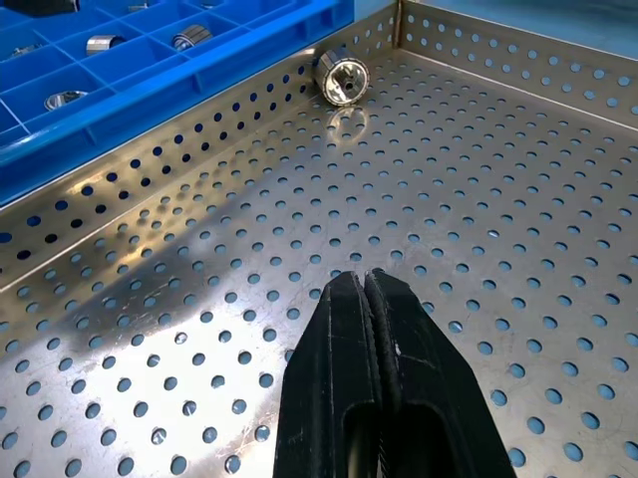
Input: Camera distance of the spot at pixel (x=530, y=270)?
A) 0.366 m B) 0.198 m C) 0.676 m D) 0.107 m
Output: B
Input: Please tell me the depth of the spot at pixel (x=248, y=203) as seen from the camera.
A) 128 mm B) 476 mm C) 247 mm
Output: C
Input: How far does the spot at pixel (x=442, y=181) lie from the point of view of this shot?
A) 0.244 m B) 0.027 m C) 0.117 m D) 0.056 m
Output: A
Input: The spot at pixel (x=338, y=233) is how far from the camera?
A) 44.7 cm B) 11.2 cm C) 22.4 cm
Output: C
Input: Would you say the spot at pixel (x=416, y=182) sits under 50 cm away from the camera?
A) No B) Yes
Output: B
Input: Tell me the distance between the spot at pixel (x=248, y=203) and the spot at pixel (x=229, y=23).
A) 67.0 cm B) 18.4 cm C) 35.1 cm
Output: B
